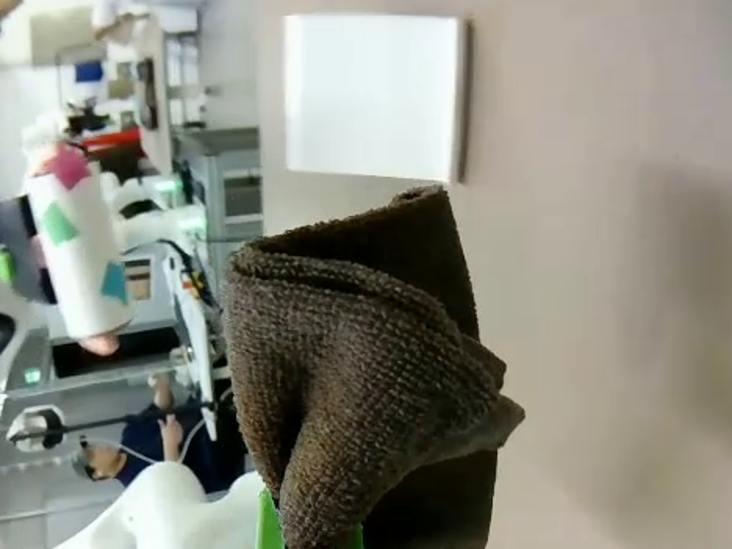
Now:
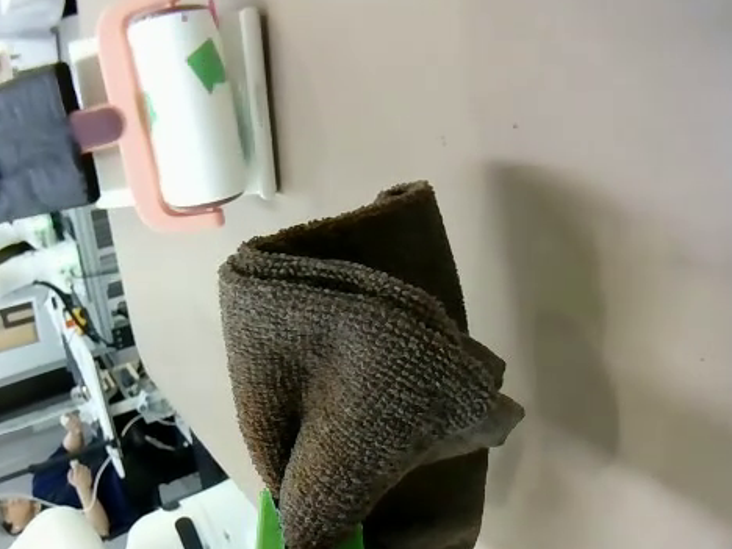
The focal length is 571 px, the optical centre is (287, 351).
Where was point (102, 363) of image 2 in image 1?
[211, 328]
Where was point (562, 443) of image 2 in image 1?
[684, 430]
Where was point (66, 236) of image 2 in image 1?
[195, 200]
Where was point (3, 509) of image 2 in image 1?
[90, 453]
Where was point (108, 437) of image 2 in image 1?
[207, 399]
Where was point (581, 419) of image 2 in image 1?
[703, 410]
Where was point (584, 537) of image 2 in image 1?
[689, 515]
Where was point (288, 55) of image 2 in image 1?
[487, 67]
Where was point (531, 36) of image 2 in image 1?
[704, 94]
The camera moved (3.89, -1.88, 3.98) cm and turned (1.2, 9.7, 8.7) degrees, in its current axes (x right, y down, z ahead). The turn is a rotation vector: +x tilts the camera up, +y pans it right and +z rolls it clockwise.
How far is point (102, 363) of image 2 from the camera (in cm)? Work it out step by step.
Same point in image 1: (211, 328)
Lens distortion: small
With the camera's turn undone = (211, 328) rotated by (-1.2, -9.7, -8.7) degrees = (108, 359)
Shift in x = 108 − 102 = 6 px, too small to triangulate
Depth by eye ≈ 216.0 cm
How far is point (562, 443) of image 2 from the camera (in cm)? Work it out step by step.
Same point in image 1: (684, 430)
Lens distortion: too large to triangulate
Depth by eye ≈ 19.1 cm
